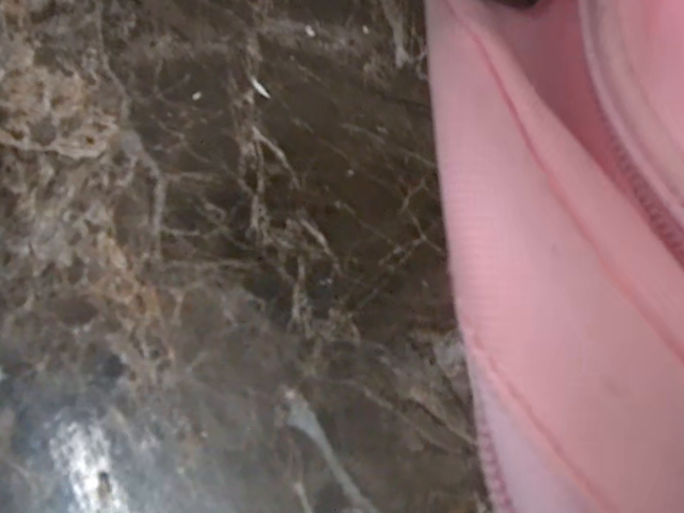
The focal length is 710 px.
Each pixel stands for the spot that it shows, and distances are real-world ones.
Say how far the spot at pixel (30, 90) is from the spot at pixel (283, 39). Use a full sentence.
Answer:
The 3D distance between the spot at pixel (30, 90) and the spot at pixel (283, 39) comes to 2.0 inches.
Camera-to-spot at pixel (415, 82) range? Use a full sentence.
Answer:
From where the picture was taken, the spot at pixel (415, 82) is about 6.2 inches away.
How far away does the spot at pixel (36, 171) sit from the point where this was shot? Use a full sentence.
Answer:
The distance from the camera to the spot at pixel (36, 171) is 6.3 inches.
